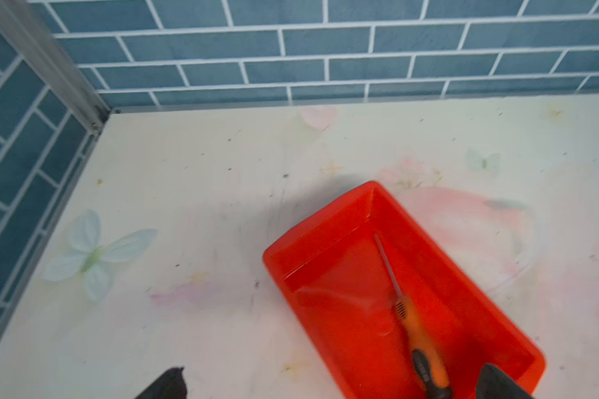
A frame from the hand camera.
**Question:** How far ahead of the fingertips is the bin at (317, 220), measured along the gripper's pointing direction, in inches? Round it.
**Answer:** 7 in

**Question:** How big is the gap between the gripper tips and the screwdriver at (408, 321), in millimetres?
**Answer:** 197 mm

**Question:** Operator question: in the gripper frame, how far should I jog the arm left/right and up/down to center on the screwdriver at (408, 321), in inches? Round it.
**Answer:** 3 in right and 5 in down

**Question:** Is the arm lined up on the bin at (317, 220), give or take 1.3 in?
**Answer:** No

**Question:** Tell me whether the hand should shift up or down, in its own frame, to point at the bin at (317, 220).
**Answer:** Down

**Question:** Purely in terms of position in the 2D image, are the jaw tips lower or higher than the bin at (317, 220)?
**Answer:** Lower

